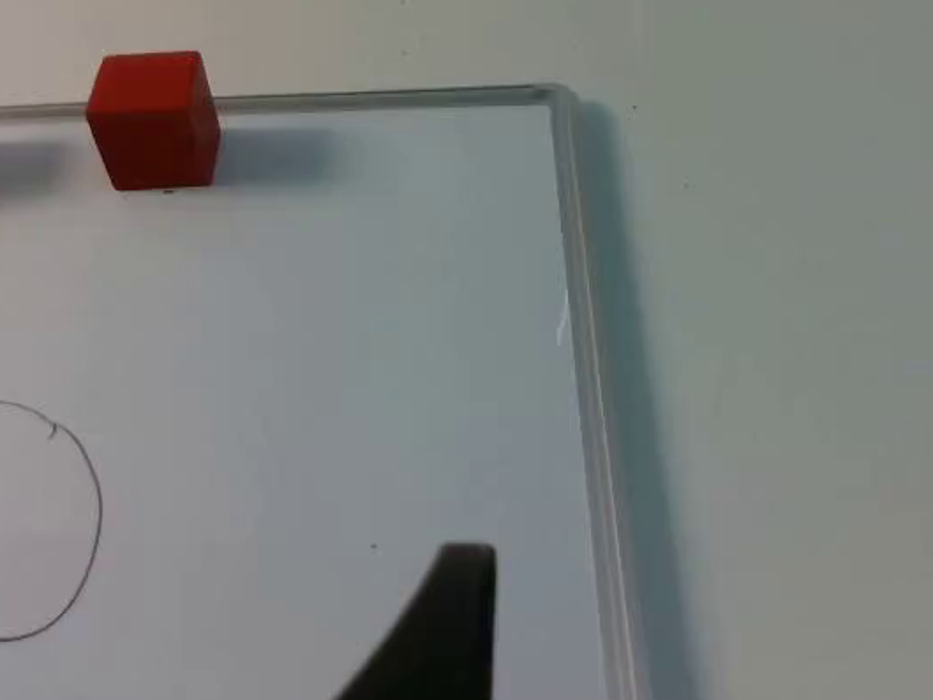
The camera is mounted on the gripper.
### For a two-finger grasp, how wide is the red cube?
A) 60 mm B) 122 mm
A

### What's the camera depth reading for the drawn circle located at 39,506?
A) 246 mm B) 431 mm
B

